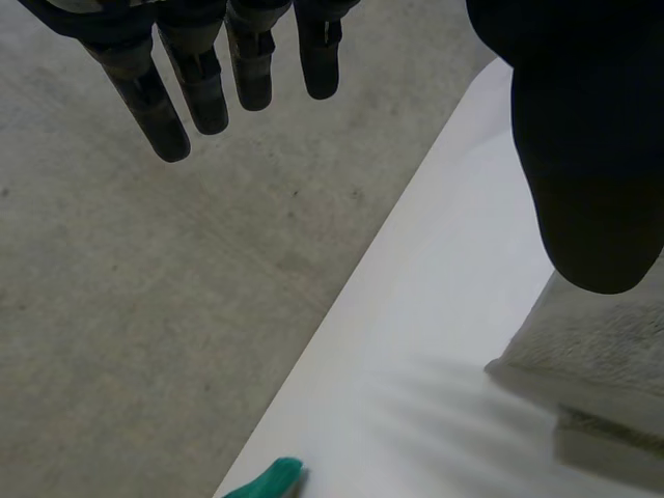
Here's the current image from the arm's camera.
> At what distance from the camera does point (132, 288) appear?
60.2 cm from the camera.
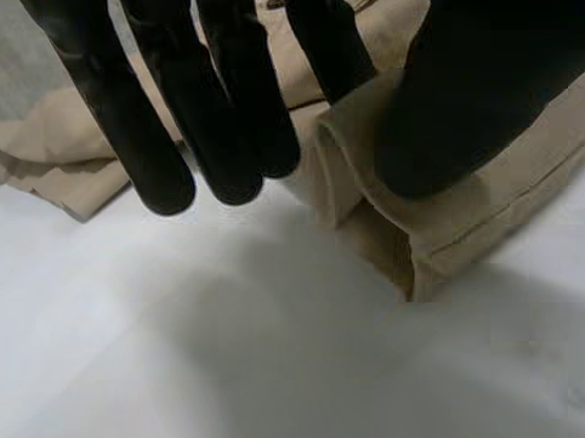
> At what distance from the camera does point (151, 416) appear?
15.5 cm from the camera.
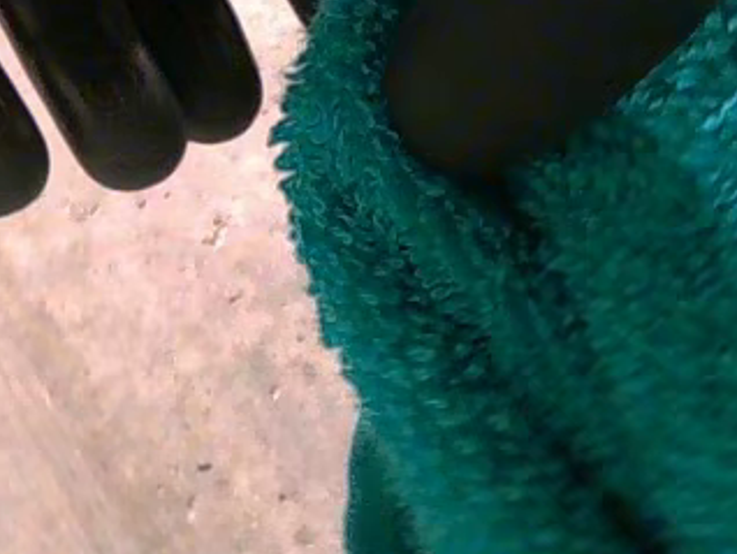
> At what distance from the camera does point (339, 469) appear?
64.6 cm from the camera.
